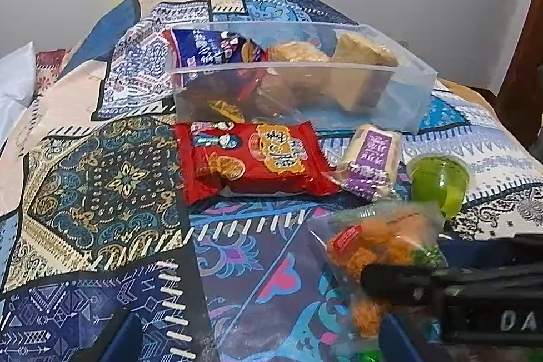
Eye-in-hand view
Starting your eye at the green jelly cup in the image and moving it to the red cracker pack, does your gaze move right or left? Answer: left
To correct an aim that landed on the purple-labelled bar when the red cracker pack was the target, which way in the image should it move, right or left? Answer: left
